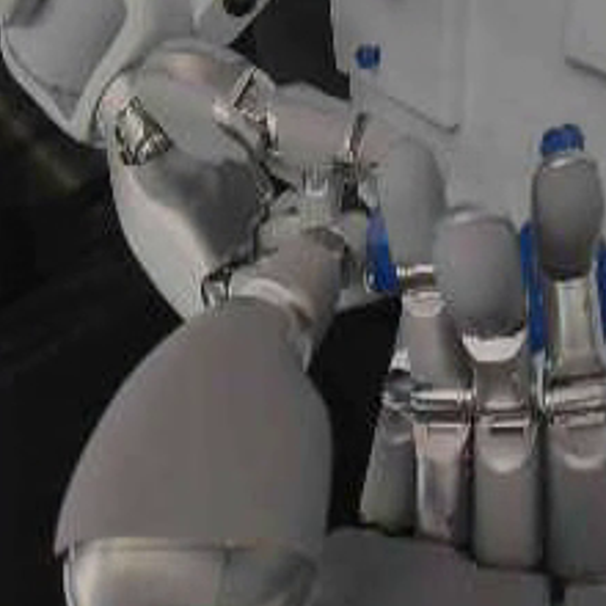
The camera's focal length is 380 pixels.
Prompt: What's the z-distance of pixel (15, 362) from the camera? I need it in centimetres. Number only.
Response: 107.3

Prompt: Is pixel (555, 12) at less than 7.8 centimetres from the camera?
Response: no

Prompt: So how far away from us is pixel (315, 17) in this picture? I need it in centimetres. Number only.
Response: 34.8

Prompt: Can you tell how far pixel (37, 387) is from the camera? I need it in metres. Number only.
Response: 0.979

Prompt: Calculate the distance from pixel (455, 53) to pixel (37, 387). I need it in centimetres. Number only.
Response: 123.7

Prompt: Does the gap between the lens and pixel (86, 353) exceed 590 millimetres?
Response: yes

